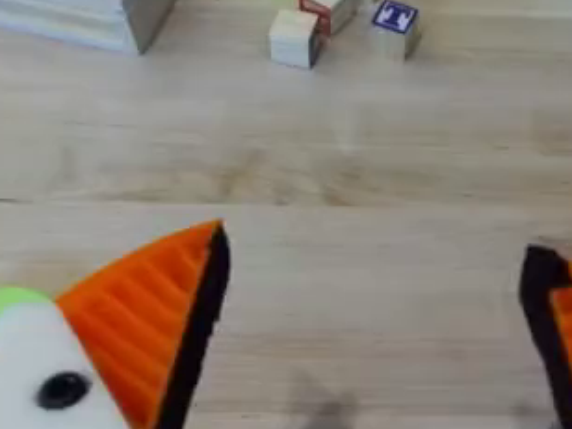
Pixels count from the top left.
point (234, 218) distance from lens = 45.6 cm
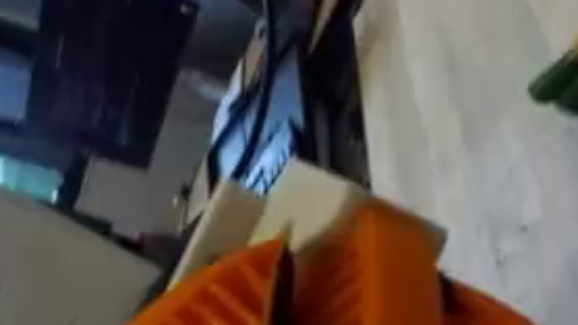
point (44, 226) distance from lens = 26.2 cm
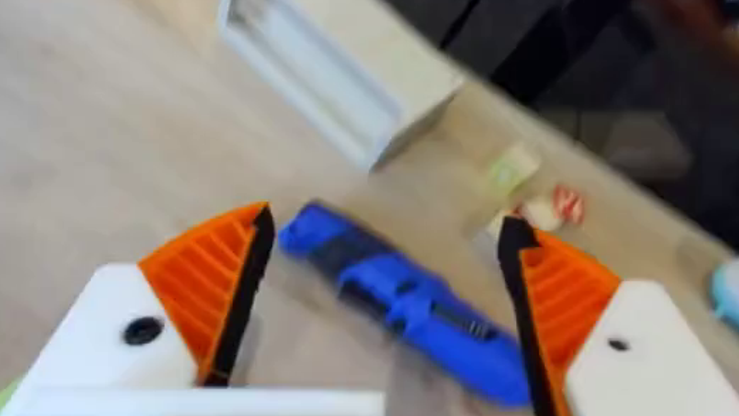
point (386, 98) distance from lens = 40.9 cm
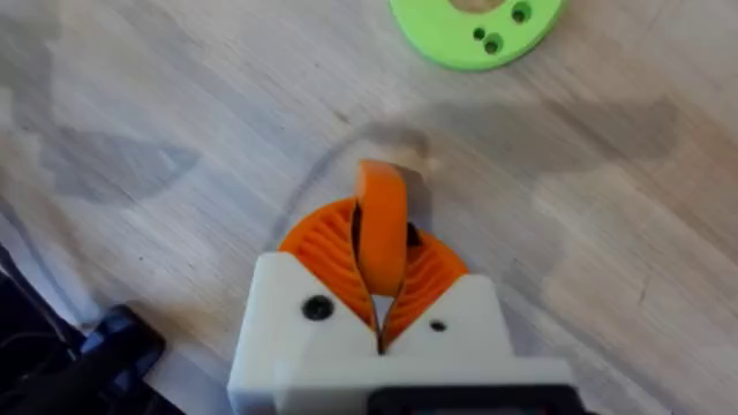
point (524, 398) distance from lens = 9.7 cm
